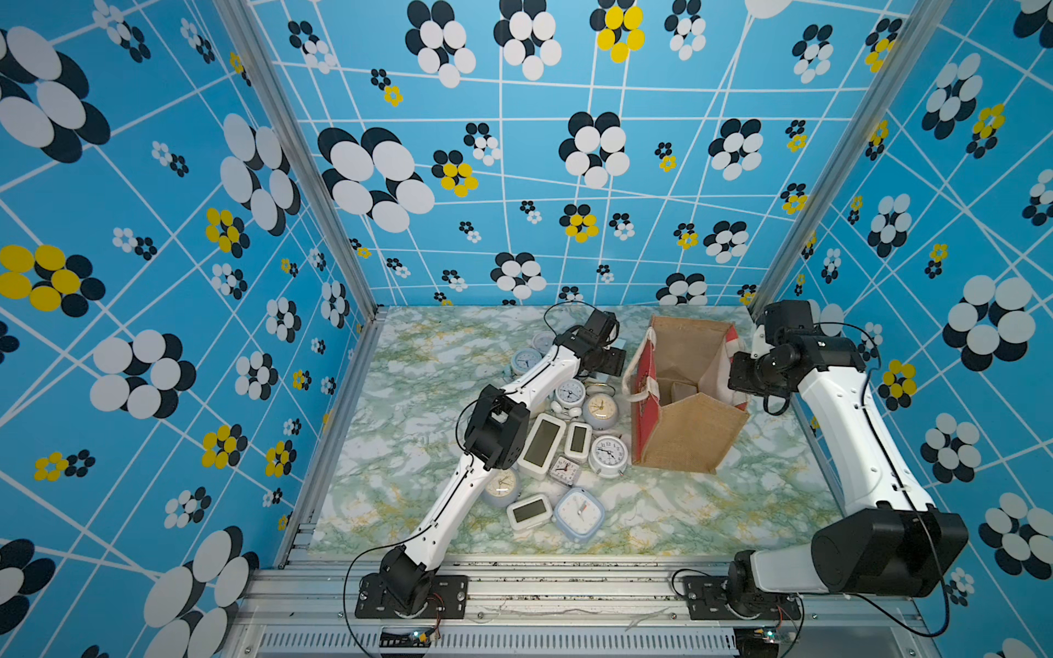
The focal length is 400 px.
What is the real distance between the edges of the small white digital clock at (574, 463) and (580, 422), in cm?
9.4
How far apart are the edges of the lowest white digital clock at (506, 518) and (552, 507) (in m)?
0.095
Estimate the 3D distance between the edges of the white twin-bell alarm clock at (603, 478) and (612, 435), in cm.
9.6
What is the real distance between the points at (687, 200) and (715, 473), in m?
0.652
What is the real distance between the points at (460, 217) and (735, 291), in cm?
83.3
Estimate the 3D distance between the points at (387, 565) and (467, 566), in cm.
20.0
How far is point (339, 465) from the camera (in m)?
0.919
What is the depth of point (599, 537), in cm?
82.2
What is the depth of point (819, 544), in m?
0.475
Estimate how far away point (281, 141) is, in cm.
84.2
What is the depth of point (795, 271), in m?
1.081
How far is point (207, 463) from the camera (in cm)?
67.1
